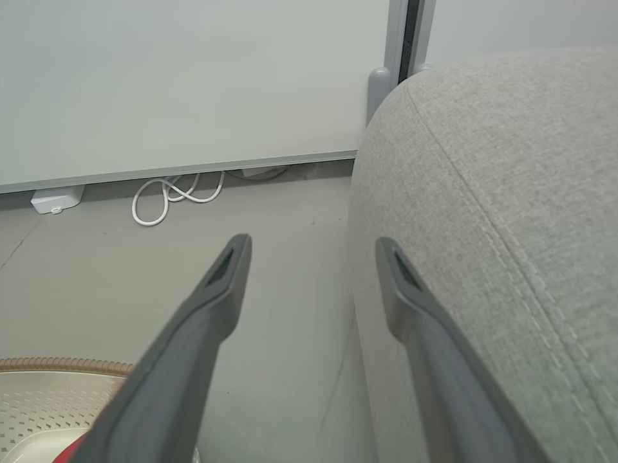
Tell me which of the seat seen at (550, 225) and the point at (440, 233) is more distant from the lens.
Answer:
The point at (440, 233).
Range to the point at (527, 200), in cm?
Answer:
13.5 cm.
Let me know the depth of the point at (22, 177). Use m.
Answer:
0.644 m.
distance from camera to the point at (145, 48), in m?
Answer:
0.496 m.
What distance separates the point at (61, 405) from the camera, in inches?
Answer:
13.3 in.
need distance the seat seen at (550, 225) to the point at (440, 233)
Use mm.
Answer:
48 mm.
